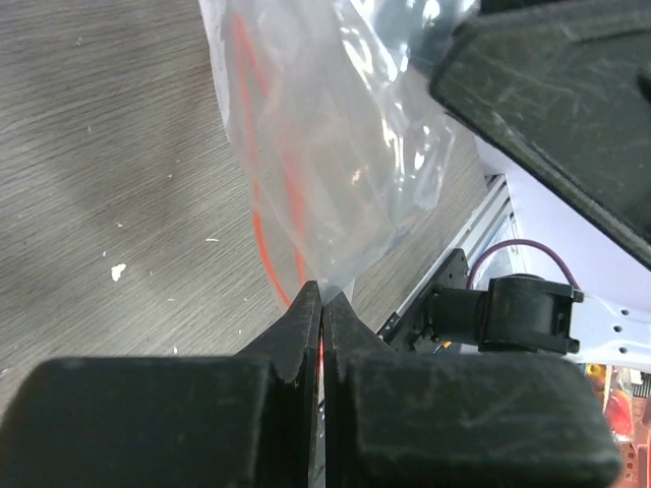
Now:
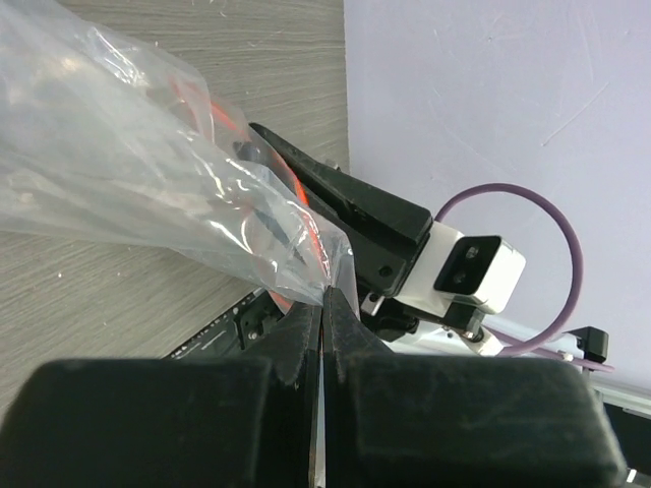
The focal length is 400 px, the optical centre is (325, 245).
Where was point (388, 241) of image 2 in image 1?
moved
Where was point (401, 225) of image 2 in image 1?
moved
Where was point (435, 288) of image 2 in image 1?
moved
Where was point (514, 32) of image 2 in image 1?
out of view
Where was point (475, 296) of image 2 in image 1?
moved
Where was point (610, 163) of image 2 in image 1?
out of view
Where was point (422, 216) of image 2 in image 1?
moved
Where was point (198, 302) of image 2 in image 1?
hidden
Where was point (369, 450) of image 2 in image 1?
on the gripper
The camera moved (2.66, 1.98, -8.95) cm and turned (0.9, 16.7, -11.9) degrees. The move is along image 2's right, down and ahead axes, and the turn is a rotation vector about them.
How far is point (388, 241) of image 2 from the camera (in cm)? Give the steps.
Match in image 1: it moved, so can't triangulate
Depth by eye ≈ 23.8 cm
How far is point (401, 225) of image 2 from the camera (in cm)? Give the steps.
Match in image 1: it moved, so can't triangulate
Depth by eye ≈ 23.1 cm
